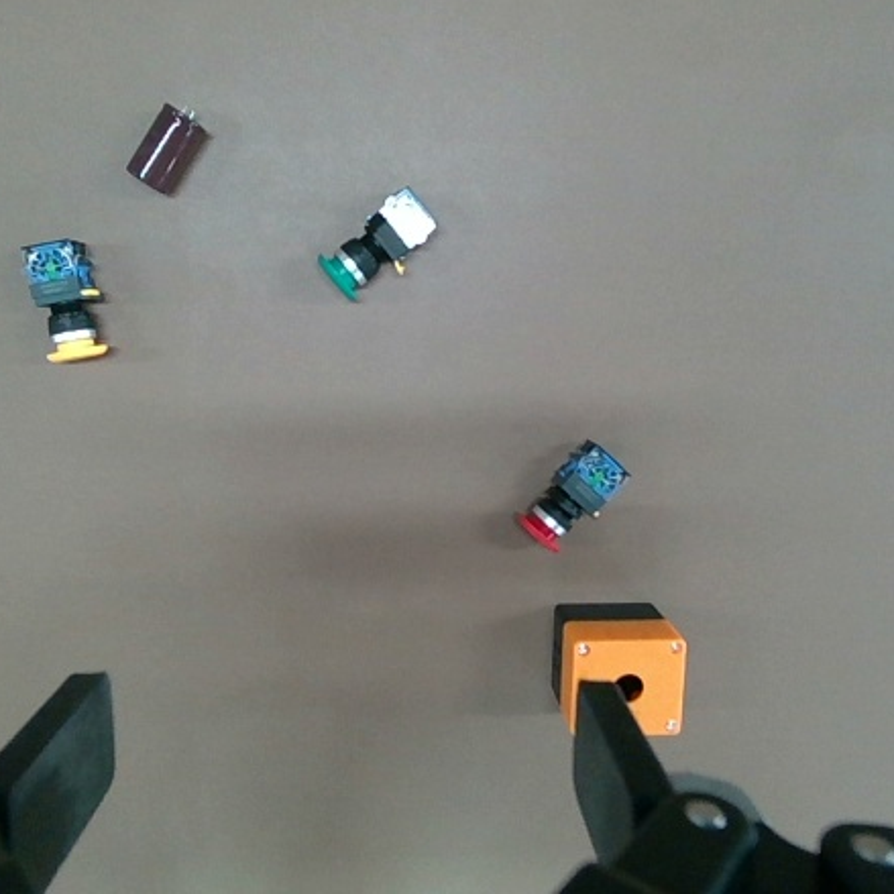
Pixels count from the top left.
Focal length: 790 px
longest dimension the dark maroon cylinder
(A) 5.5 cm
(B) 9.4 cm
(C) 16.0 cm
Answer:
(A)
